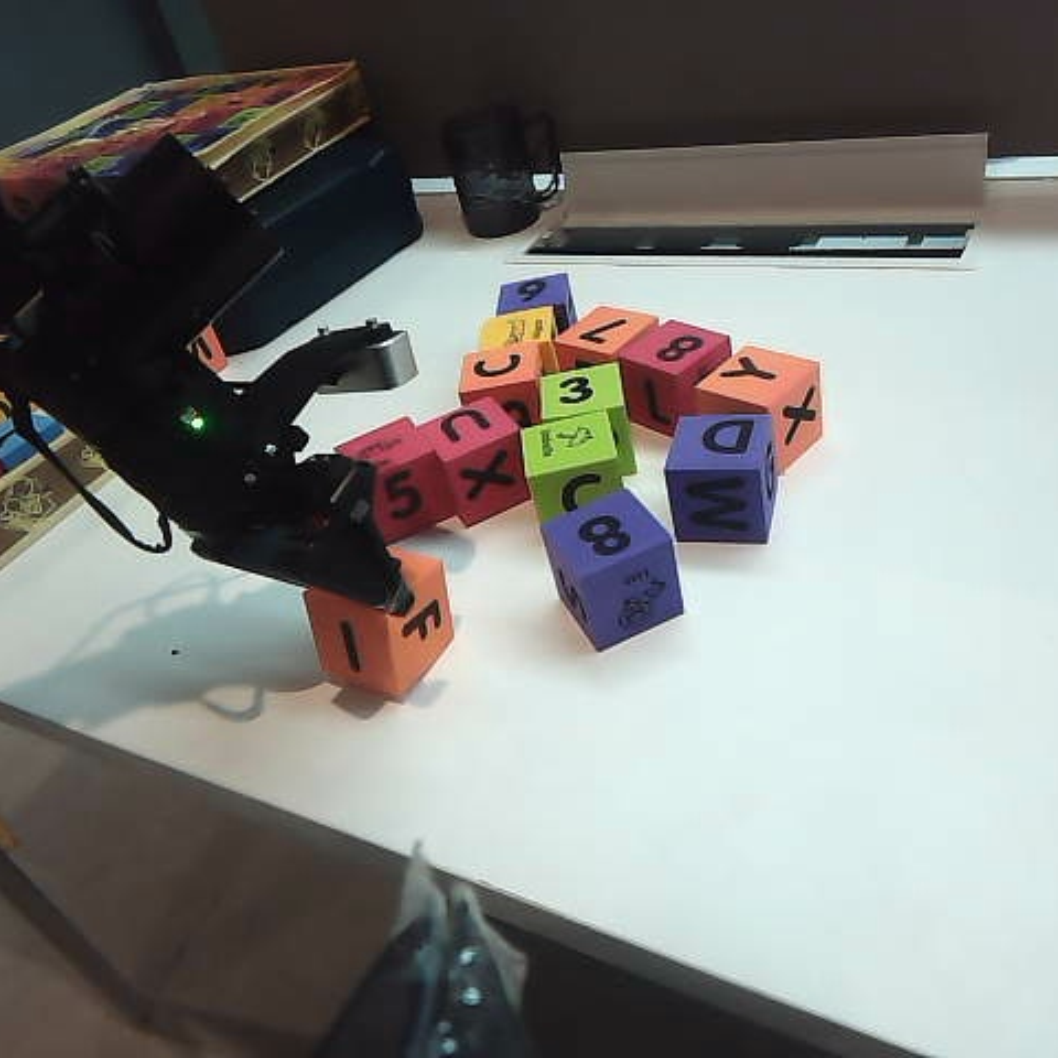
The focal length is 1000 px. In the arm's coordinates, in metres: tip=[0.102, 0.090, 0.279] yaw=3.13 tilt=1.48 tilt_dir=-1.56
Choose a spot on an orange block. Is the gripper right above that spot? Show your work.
Orange block: at (380, 651)
Spot straight below the gripper: below the picture
Error right in the picture ≈ -0.126 m
Error up in the picture ≈ 0.293 m
Picture right, in the arm's axes = (cos(yaw), sin(yaw)) = (cos(3.13), sin(3.13)) = (-1.000, 0.012)
Picture up, in the arm's axes = (-sin(yaw), cos(yaw)) = (-0.012, -1.000)
Move = error right · picture right + error up · picture up = -0.126 · (-1.000, 0.012) + 0.293 · (-0.012, -1.000) = (0.122, -0.295) m
Target = tip + move = (0.102, 0.090) + (0.122, -0.295) = (0.224, -0.205) m
Length of the move = √(0.122² + (-0.295)²) = 0.319 m
Lined up (within 0.02 m)? 0.319 ≥ 0.02, so no
